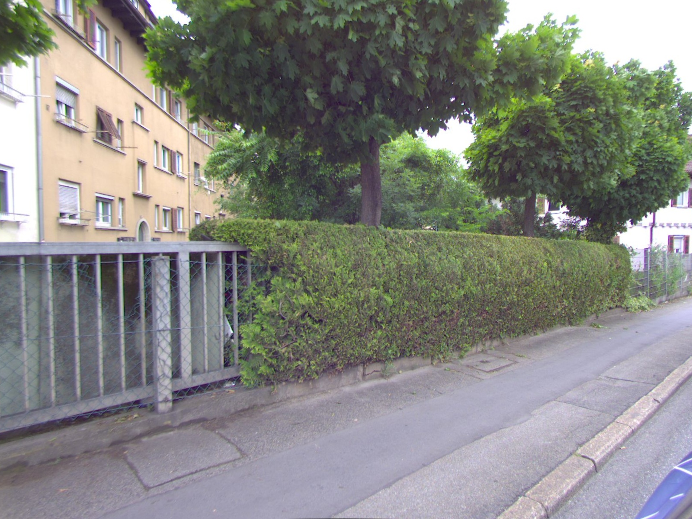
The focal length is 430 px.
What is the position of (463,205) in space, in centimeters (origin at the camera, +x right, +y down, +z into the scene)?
(404, -178, 1474)

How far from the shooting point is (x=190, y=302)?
347cm

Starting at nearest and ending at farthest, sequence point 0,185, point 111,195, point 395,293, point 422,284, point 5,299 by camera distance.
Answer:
point 5,299 → point 395,293 → point 422,284 → point 0,185 → point 111,195

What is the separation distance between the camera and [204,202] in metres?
28.4

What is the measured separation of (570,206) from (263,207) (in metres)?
8.52

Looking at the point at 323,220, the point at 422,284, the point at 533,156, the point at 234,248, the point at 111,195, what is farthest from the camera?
the point at 111,195

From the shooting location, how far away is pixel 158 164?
2073cm

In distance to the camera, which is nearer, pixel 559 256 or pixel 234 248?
pixel 234 248

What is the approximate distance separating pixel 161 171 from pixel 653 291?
20.7 m

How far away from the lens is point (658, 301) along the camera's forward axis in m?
13.2

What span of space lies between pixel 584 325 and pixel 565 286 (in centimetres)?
124

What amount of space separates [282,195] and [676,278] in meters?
13.7

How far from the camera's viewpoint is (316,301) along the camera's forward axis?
3.86 m

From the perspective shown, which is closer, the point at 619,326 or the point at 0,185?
the point at 619,326

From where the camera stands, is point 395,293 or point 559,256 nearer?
point 395,293

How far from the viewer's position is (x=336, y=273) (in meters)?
4.00

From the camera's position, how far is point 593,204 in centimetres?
1054

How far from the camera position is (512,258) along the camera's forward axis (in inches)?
249

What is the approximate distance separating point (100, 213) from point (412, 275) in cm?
1253

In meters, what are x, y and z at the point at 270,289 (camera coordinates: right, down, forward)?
(-0.66, 0.25, 3.78)

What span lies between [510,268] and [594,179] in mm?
2596

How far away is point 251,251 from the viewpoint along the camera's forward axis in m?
3.62

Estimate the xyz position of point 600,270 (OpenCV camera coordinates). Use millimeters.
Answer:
(5246, 219, 8903)
